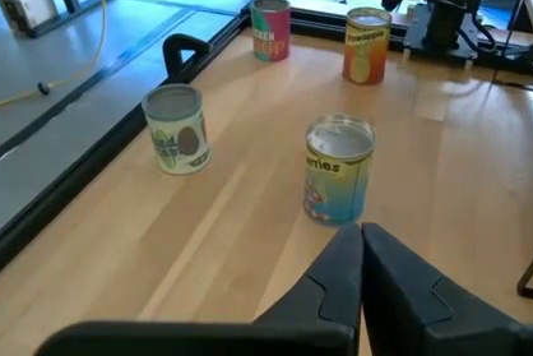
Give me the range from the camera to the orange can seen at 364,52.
It's about 62.3 cm away.
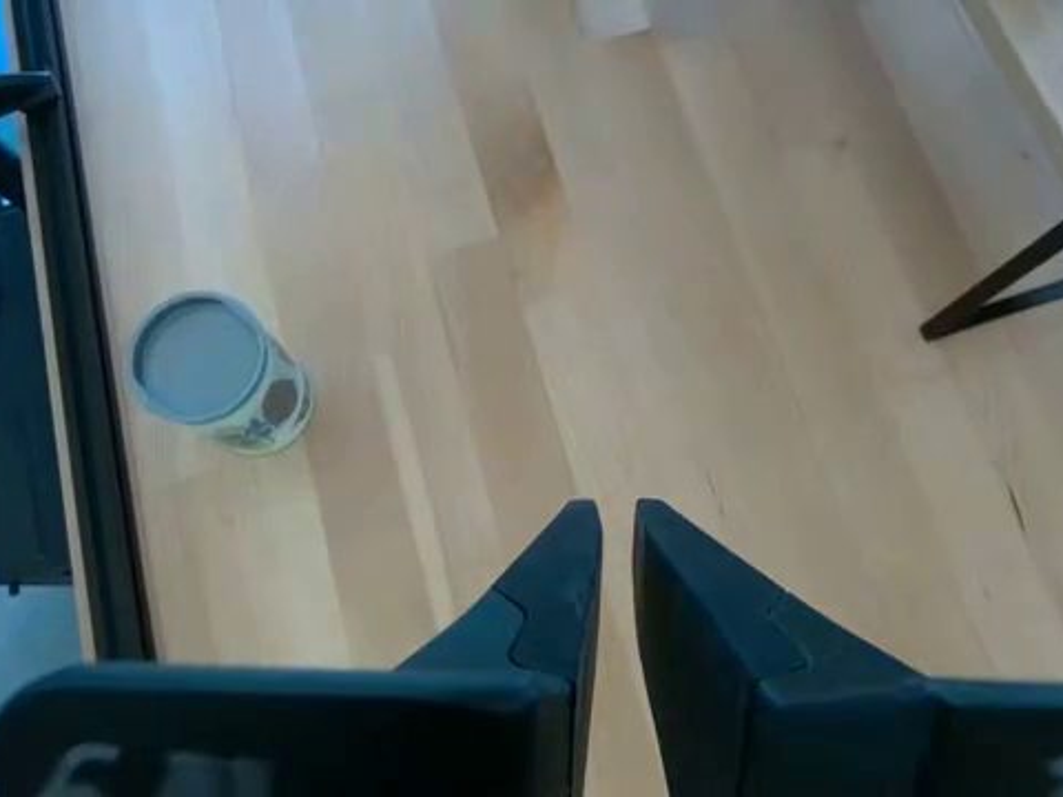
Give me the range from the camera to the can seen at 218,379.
It's about 33.9 cm away.
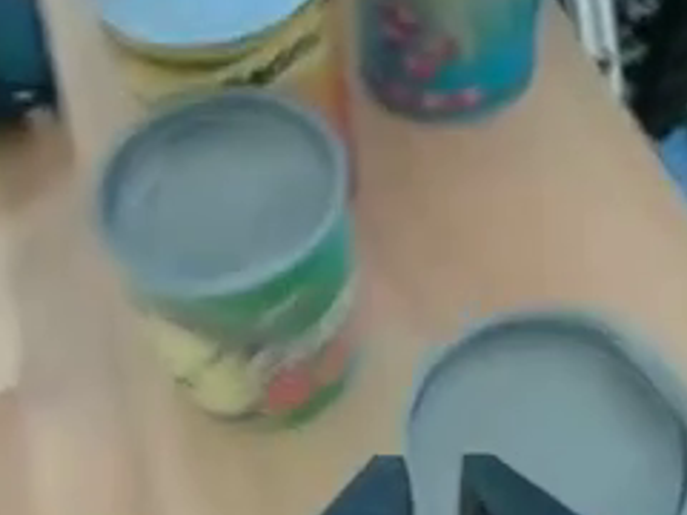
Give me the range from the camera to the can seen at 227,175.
It's about 23.9 cm away.
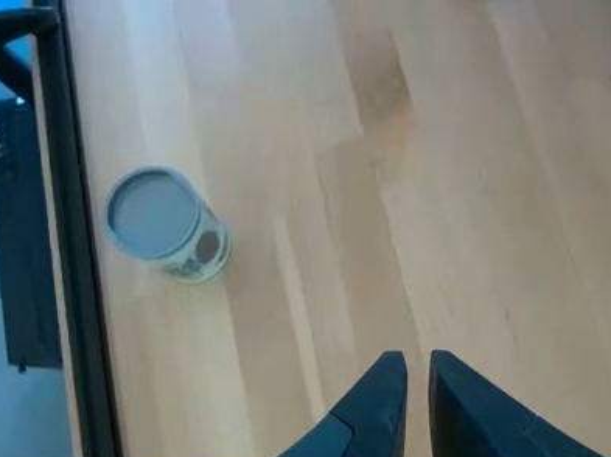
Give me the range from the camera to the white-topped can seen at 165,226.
It's about 34.0 cm away.
